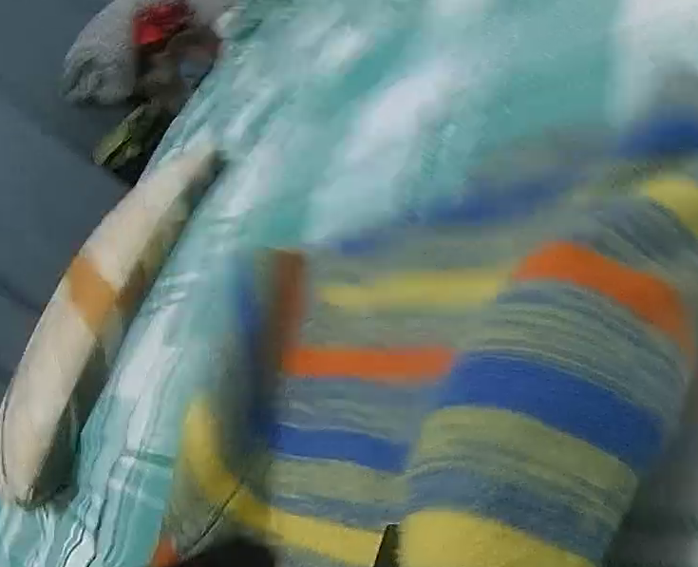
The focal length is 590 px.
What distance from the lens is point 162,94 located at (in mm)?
2118

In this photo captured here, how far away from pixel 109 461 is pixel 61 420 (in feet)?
0.401

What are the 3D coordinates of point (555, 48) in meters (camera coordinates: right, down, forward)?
(0.078, -0.099, 0.216)

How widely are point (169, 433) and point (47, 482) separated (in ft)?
0.692

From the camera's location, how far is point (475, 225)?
0.177 m

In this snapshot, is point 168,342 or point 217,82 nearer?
point 168,342

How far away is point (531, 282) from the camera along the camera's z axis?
0.319ft

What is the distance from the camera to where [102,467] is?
13.35 inches

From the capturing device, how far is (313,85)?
1.586ft

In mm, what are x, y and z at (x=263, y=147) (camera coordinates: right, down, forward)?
(-71, -110, 462)

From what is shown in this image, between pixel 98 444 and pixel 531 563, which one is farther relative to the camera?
pixel 98 444

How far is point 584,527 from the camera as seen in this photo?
0.075 m

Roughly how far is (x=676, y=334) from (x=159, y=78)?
2.304 metres

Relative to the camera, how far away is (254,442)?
194 mm

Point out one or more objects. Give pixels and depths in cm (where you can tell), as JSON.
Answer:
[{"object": "orange band", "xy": [91, 288]}, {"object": "garment", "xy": [524, 406], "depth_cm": 8.3}]

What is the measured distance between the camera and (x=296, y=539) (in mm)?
158

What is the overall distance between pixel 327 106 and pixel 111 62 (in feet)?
6.285

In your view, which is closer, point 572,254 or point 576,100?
point 572,254
